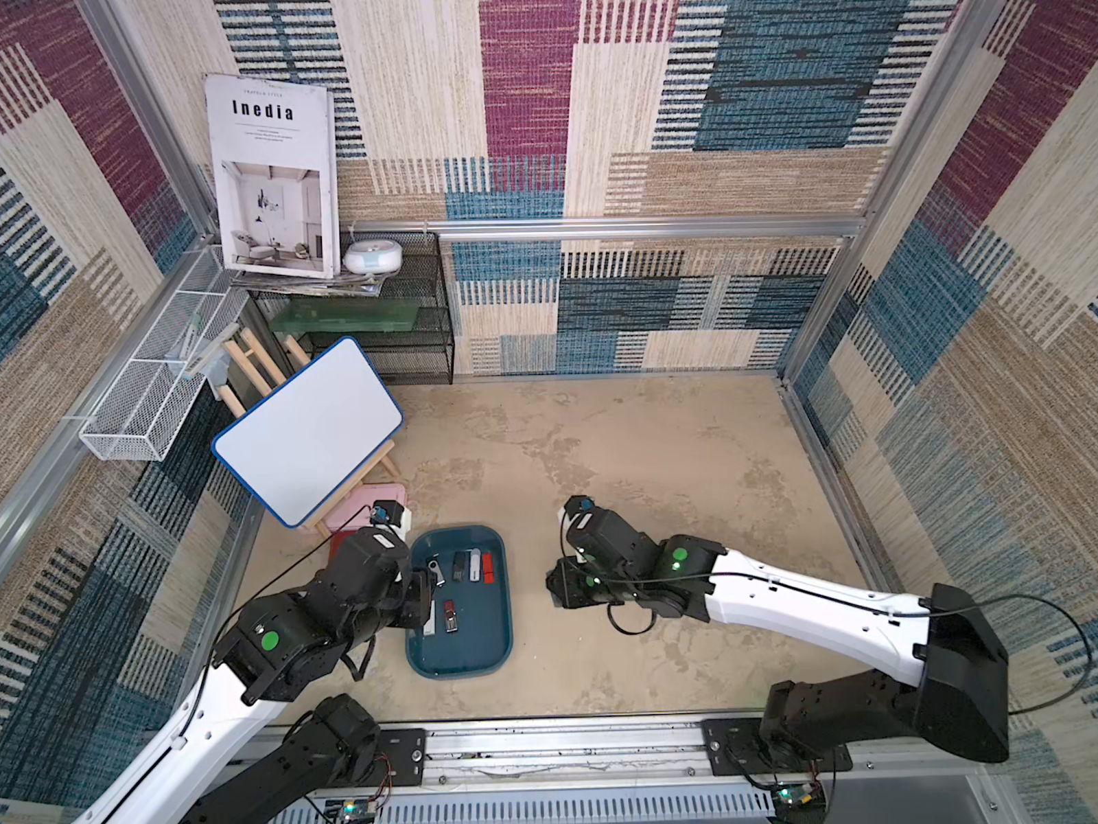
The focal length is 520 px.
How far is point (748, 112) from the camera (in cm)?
82.9
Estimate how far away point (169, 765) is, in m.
0.408
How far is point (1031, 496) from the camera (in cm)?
68.0
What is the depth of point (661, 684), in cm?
81.7
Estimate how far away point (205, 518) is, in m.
0.934
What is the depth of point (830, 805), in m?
0.711
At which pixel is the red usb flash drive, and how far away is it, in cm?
(490, 577), 91.1 cm
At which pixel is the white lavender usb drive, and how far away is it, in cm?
(475, 558), 93.9 cm
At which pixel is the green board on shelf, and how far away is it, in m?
(300, 314), 1.012 m
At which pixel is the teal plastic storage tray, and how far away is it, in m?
(482, 646), 0.837 m
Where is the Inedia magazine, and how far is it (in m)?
(274, 143), 0.775 m
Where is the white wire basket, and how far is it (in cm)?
(135, 421), 70.9 cm
